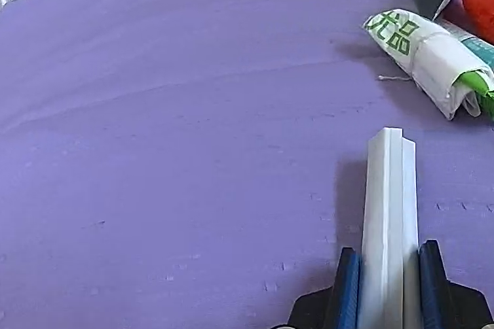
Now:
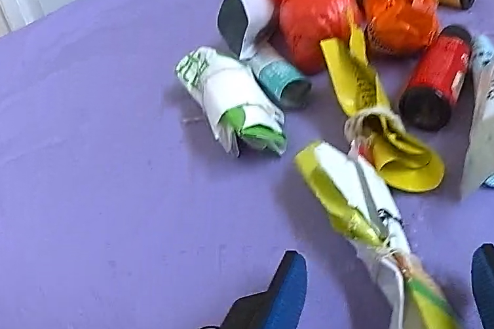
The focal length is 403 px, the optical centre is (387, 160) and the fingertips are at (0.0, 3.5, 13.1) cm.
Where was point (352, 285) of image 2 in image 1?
out of view
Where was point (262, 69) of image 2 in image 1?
[463, 40]
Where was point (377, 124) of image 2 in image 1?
out of view
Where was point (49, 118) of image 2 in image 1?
[181, 55]
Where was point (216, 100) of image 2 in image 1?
[445, 61]
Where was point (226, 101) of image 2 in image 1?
[458, 64]
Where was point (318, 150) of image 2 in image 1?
out of view
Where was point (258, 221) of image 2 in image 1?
out of view
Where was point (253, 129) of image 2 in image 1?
out of view
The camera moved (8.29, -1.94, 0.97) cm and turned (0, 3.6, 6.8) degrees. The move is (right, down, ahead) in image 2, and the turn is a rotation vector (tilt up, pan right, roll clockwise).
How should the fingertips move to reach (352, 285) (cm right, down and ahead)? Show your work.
Match in image 1: out of view, so can't triangulate
Depth ≈ 12.8 cm
Right of the camera ≈ -1.2 cm
Down from the camera ≈ 4.1 cm
From the fingertips = (right, down, depth) - fingertips = (-1.2, 4.1, 12.8) - (0.0, 3.5, 13.1) = (-1.2, 0.6, -0.3) cm
Between the fingers? yes
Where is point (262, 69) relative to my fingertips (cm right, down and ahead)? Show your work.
Match in image 1: (463, 40)
Lens distortion: small
With the camera's turn undone = (463, 40) rotated by (0, -3.6, -6.8) degrees = (423, 34)
Shift in x = 423 - 262 = 161 px
Pixels from centre = 423 - 387 = 36 px
Depth = (focal length * move right - pixels from centre * move ahead) / shift = (403 * 8.29 - 36 * 0.97) / 161 = (3340.87 - 34.92) / 161 = 3305.95 / 161 = 20.5 cm
Right of the camera ≈ -6.8 cm
Down from the camera ≈ -4.9 cm
From the fingertips = (right, down, depth) - fingertips = (-6.8, -4.9, 20.5) - (0.0, 3.5, 13.1) = (-6.8, -8.4, 7.4) cm
Between the fingers? no
